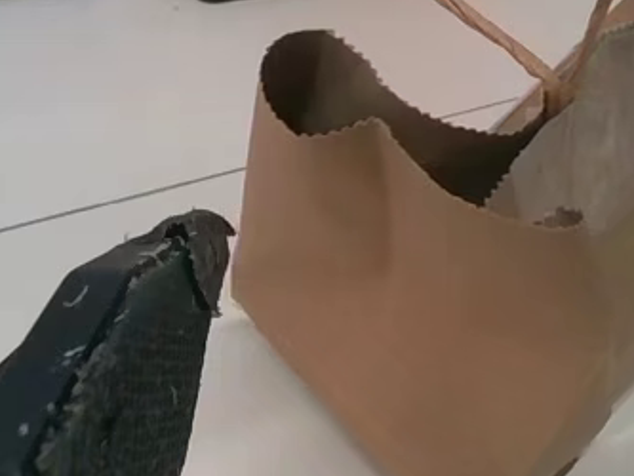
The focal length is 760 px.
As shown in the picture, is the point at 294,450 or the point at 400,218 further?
the point at 294,450

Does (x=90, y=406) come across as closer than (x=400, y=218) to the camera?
Yes

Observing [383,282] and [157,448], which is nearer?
[157,448]

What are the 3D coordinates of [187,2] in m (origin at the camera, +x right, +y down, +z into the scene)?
(-0.077, -0.141, 0.459)

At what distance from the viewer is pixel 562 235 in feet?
0.441

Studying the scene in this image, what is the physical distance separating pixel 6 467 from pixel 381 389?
0.487ft

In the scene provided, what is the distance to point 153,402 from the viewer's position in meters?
0.082

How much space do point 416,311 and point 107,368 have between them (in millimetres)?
114

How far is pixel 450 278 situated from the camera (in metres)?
0.161

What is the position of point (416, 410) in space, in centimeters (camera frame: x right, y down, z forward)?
(2.5, 4.4, 19.4)

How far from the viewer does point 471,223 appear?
0.146 meters

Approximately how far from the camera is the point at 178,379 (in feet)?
0.293

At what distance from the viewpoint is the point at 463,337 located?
0.551 ft

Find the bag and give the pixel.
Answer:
[572, 288]

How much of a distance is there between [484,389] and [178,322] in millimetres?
102

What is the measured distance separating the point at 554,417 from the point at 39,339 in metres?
0.122

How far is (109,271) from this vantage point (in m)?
0.081

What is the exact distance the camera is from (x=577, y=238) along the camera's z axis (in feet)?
0.440
